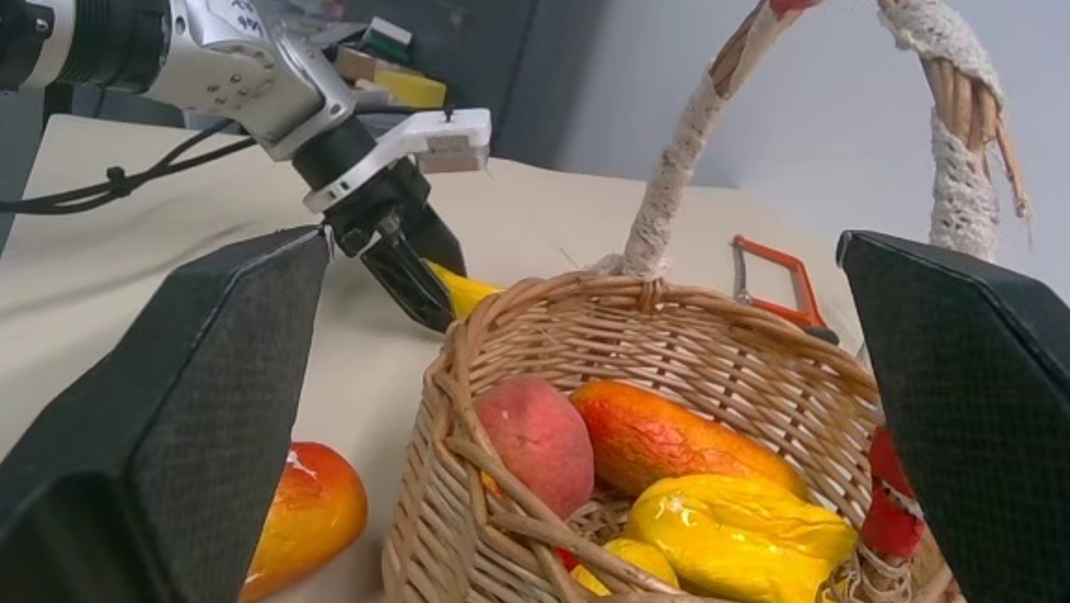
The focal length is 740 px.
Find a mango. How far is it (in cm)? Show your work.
Pixel: (535, 431)
Opposite edges: (500, 386), (589, 498)
Span in pixels = sqrt((589 - 500)**2 + (498 - 386)**2) = 143 px
True span ~ 5.7 cm
Depth = focal length * true span / span in pixels = 740 * 5.7 / 143 = 29.5 cm
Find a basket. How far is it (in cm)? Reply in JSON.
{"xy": [483, 590], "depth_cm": 19.9}
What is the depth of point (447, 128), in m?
0.400
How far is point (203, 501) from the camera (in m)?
0.063
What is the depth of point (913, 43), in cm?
19.3
